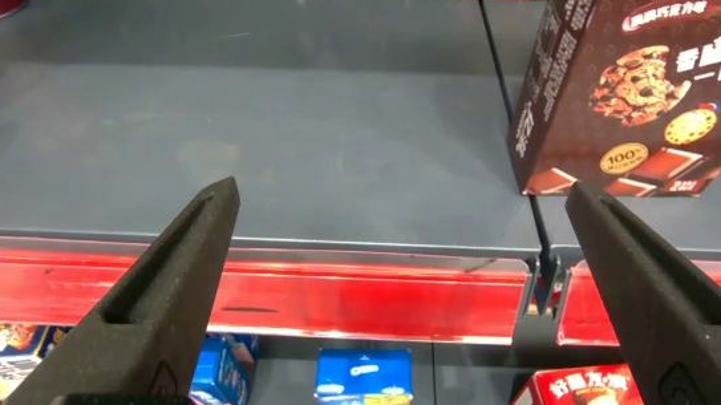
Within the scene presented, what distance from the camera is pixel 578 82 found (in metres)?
0.164

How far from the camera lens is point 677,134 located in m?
0.180

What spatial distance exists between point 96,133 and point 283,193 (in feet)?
0.404

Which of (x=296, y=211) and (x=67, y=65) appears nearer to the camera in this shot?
(x=296, y=211)

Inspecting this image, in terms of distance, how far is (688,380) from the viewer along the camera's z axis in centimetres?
7.4

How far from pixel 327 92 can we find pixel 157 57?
0.412 ft

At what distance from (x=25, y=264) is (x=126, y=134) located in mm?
87

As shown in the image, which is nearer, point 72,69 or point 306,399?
point 72,69

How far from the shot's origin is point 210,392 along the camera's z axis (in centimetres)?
46.7

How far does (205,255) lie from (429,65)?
23.5 cm

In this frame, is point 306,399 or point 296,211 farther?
point 306,399

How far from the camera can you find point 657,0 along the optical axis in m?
0.138

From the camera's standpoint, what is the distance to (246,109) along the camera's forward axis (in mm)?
267

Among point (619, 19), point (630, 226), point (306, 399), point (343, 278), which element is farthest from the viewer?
point (306, 399)

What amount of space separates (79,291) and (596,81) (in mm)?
245

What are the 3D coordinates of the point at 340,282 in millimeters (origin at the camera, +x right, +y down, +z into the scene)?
(-9, 36, 197)

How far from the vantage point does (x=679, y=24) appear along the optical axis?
14.4 cm

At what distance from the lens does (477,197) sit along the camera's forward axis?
218 millimetres

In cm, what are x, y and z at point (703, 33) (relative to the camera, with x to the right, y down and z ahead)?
(11.8, -5.8, 14.6)

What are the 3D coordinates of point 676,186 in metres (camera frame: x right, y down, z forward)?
(0.153, -0.008, 0.204)

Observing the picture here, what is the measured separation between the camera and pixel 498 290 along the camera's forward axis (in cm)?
19.5

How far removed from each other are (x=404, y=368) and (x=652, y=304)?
387 mm

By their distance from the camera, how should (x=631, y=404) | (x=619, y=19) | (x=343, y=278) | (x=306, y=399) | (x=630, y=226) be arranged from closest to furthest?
(x=630, y=226) < (x=619, y=19) < (x=343, y=278) < (x=631, y=404) < (x=306, y=399)
